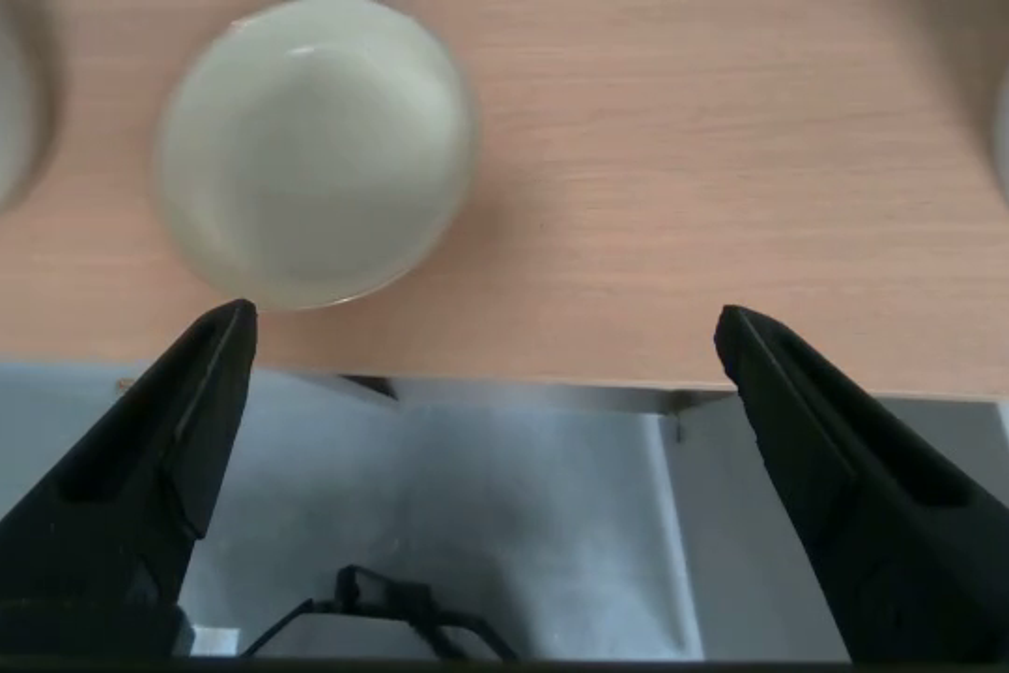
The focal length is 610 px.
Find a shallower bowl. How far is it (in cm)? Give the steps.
Pixel: (314, 152)
Edges: (156, 155), (473, 155)
Span in pixels = 473 - 156 = 317 px
Actual span ~ 14.7 cm
Distance from the camera = focal length * actual span / span in pixels = 610 * 14.7 / 317 = 28.3 cm
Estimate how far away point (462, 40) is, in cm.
29.6
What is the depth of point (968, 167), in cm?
25.6
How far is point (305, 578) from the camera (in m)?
1.030
